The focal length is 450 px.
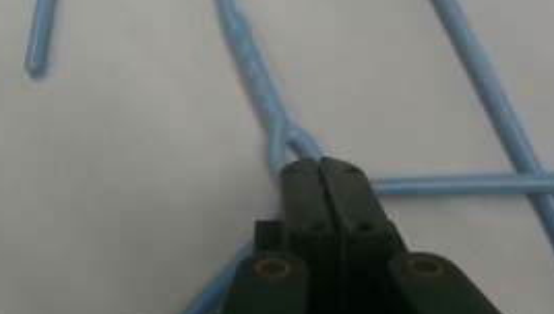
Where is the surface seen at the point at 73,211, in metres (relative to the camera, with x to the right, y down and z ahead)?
(-0.052, 0.014, 0.114)

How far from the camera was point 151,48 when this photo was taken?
122mm

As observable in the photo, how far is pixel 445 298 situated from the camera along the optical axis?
0.062 meters

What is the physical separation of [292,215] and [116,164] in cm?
5.9

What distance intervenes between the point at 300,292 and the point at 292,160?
0.176 ft

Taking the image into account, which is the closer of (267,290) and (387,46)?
(267,290)

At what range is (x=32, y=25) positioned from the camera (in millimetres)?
124

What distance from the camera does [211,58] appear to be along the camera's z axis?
12.0 centimetres

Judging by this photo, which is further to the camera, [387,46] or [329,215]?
[387,46]

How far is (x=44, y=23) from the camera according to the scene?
0.404 ft

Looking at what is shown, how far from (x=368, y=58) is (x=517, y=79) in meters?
0.039

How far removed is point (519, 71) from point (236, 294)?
0.096 metres

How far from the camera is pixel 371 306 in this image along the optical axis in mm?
73

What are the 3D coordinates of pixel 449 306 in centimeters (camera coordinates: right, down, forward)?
(2.4, 2.1, 6.0)

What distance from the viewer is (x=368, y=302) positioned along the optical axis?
73 millimetres

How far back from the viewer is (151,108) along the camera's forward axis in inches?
4.66

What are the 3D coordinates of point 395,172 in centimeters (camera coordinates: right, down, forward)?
(3.0, 0.4, 11.3)

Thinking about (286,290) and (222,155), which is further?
(222,155)

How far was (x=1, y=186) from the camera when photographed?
0.116m

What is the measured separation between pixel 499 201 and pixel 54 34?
0.408 feet
